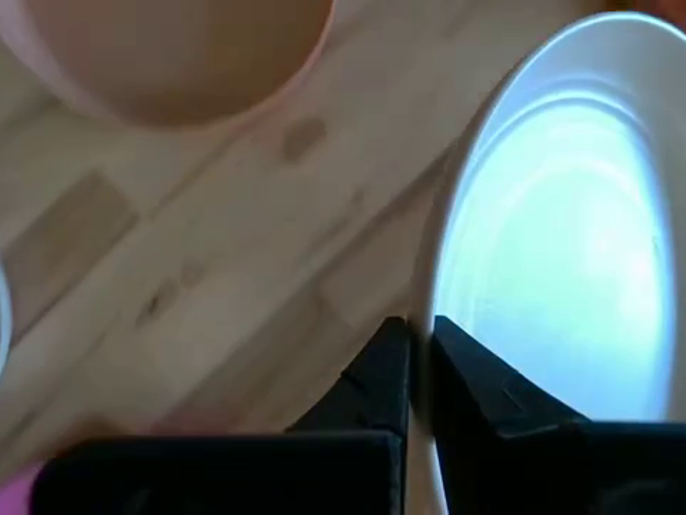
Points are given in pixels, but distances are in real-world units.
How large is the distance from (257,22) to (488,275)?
22.3 centimetres

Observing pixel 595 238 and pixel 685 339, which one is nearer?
pixel 595 238

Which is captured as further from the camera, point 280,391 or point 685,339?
point 280,391

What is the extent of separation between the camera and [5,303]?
272mm

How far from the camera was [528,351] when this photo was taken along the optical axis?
0.141m

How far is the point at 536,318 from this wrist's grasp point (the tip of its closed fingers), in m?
0.055

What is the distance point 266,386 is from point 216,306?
59 mm

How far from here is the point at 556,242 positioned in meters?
0.147

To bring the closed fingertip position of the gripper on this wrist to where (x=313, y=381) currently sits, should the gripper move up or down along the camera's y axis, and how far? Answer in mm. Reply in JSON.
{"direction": "down", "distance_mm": 60}

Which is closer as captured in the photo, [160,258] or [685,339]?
[685,339]

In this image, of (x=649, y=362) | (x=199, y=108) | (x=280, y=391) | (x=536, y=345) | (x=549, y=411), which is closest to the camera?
(x=549, y=411)

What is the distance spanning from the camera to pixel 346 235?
291mm

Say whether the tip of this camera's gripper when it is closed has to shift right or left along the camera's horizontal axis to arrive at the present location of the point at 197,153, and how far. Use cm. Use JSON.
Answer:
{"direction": "left", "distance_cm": 10.4}

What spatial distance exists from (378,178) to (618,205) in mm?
154

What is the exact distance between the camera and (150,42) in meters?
0.272

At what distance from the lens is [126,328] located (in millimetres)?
285

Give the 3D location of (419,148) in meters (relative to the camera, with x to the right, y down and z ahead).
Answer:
(0.049, -0.069, 0.292)

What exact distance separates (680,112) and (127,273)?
0.286 meters

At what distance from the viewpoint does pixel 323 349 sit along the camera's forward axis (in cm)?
29.5

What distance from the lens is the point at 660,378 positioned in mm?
175

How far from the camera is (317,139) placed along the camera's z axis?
0.938ft

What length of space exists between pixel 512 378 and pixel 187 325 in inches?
9.78

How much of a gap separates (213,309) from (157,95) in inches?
5.09

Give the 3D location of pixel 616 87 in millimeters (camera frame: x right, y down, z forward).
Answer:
(92, -57, 149)

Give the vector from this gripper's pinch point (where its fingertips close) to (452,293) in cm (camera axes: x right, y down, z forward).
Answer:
(1.2, -0.9, 1.7)

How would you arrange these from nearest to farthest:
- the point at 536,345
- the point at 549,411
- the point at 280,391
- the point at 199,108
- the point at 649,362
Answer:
the point at 549,411
the point at 536,345
the point at 649,362
the point at 199,108
the point at 280,391

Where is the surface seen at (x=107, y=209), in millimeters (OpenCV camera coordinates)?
(-137, -28, 279)
